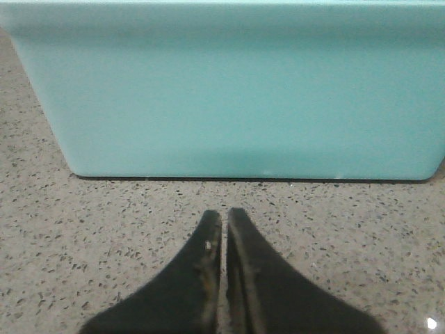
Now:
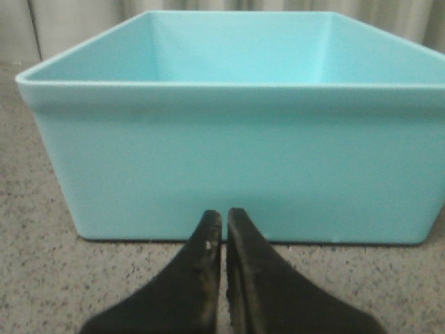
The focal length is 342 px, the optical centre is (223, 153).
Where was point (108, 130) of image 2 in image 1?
[93, 56]
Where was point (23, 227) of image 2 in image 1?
[14, 165]
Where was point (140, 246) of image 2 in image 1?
[137, 183]
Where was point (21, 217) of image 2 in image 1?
[11, 156]
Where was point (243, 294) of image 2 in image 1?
on the gripper
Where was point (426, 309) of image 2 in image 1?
[431, 243]
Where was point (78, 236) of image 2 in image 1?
[71, 174]
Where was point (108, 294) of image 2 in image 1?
[105, 230]
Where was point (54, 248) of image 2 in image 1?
[47, 186]
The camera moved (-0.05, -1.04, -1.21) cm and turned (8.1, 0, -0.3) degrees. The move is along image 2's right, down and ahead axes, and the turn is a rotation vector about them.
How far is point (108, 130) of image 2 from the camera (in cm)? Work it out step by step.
Match in image 1: (93, 56)
Lens distortion: small
Corrected for the turn = (93, 56) rotated by (-8.1, 0, 0.3) degrees = (97, 106)
Parallax in y = 106 − 130 = -24 px
Pixels from centre = 106 − 153 = -47 px
Depth = (focal length × move down − pixels from centre × move ahead) ÷ parallax = (342 × (-1.04) − (-47) × (-1.21)) ÷ (-24) = (-355.68 − 56.87) ÷ (-24) = -412.55 ÷ (-24) = 17.2 cm
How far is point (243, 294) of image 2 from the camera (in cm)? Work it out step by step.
Match in image 1: it moves with the camera, so can't triangulate
Estimated depth ≈ 6.6 cm
